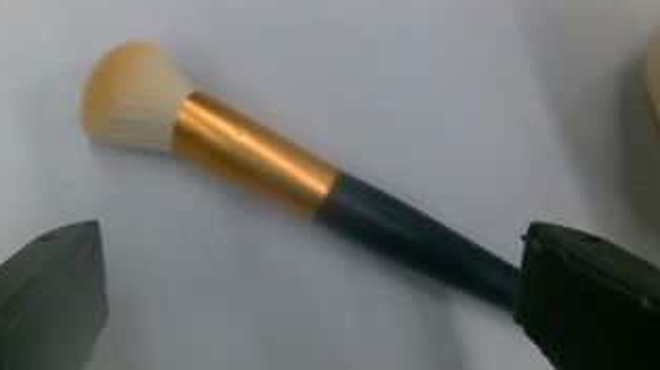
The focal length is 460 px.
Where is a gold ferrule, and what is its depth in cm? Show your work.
Pixel: (221, 139)
Opposite edges: (178, 117), (324, 195)
Apparent span = sqrt((324 - 178)^2 + (195 - 117)^2) = 166 px
Physical span: about 4.5 cm
Distance from the camera = focal length * physical span / apparent span = 460 * 4.5 / 166 = 12.5 cm
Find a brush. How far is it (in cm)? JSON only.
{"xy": [146, 110], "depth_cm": 12.3}
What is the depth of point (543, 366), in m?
0.13
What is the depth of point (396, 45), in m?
0.14
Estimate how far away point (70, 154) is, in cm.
14.6
